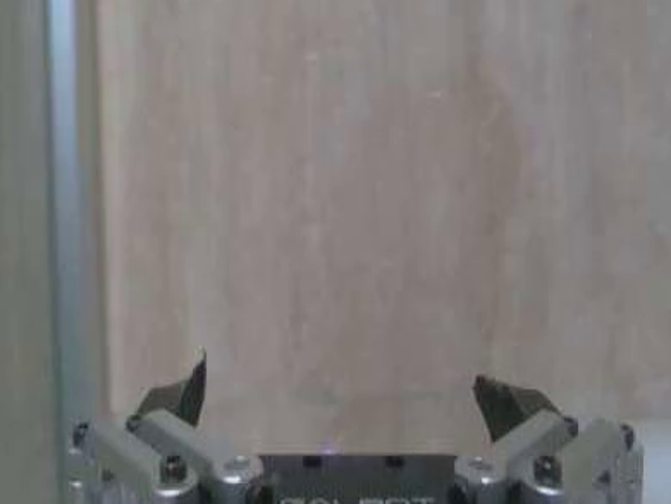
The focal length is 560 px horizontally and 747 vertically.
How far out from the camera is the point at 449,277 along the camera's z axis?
0.515m

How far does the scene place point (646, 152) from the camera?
520mm

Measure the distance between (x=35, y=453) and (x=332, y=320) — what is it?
10.64 inches

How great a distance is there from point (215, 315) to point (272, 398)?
0.077m

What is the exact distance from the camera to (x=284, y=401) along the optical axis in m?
0.510

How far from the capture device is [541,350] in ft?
1.687

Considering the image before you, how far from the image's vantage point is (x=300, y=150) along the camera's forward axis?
520mm

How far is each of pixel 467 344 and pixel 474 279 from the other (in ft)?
0.148

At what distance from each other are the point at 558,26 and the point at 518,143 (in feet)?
0.306

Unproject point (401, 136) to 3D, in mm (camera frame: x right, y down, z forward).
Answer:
(60, -81, 520)

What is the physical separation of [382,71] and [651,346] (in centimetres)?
30.9

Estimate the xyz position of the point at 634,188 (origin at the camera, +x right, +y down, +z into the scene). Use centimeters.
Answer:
(27.5, -4.4, 51.9)

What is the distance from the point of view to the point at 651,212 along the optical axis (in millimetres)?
519

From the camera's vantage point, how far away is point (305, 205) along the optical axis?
518 millimetres

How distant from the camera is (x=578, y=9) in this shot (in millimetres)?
524

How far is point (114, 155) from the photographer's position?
0.522 m

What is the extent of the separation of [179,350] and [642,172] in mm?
445

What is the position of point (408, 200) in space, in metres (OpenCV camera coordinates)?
(0.066, -0.036, 0.518)
